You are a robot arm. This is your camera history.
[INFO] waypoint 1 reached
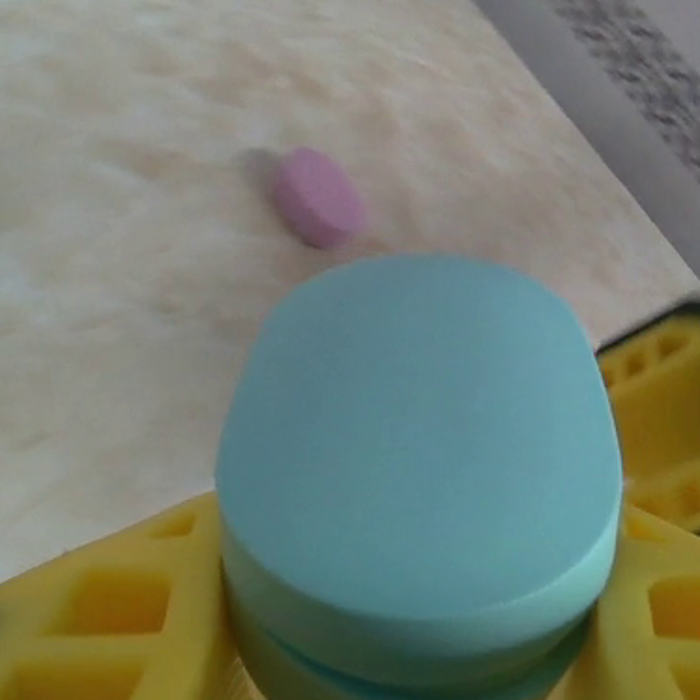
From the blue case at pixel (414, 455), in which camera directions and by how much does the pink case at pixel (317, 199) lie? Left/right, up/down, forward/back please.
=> left by 4.8 centimeters / up by 5.9 centimeters / forward by 33.6 centimeters
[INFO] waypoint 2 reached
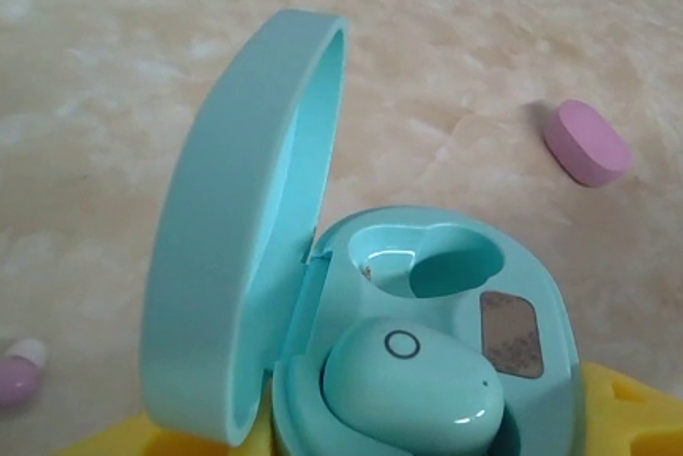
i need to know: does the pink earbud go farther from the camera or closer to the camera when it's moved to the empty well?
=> closer
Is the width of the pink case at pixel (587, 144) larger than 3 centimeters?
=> yes
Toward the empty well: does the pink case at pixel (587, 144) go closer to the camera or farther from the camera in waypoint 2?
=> closer
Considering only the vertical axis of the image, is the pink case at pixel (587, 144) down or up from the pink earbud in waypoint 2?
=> up
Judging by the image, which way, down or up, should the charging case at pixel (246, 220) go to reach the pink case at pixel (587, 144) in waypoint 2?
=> up
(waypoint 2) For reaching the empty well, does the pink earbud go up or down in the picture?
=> up
